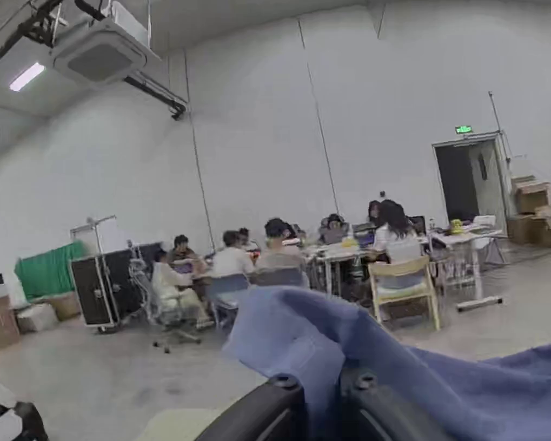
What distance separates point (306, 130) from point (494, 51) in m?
4.630

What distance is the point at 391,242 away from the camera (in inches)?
99.56

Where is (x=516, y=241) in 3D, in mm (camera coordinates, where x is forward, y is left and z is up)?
(4632, -4568, -369)

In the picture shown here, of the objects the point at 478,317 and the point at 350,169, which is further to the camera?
the point at 350,169

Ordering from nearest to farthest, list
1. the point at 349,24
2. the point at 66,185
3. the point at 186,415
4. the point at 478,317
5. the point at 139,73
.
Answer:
the point at 186,415
the point at 478,317
the point at 139,73
the point at 349,24
the point at 66,185

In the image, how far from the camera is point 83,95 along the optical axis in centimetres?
692.4

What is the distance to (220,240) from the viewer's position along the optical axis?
6.198 metres

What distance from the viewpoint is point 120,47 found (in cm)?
266.3

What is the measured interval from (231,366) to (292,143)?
430.8 cm

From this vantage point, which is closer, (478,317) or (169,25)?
(478,317)

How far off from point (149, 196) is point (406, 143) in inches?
215.42

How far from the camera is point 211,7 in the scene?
5.031m

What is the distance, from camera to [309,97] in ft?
18.881

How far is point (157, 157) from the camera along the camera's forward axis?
645.0 centimetres

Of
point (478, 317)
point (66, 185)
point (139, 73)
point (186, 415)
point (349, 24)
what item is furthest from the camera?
point (66, 185)

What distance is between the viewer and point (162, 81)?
251.72 inches

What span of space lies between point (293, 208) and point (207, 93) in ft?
10.100

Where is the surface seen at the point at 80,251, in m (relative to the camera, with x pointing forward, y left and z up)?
(6.825, 4.942, -0.729)

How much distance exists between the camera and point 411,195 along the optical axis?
17.801 feet

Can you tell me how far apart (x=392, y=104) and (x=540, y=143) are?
3.481 metres

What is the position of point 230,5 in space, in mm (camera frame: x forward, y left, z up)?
(5106, 1043, 4180)

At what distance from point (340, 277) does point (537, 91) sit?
6.074 metres
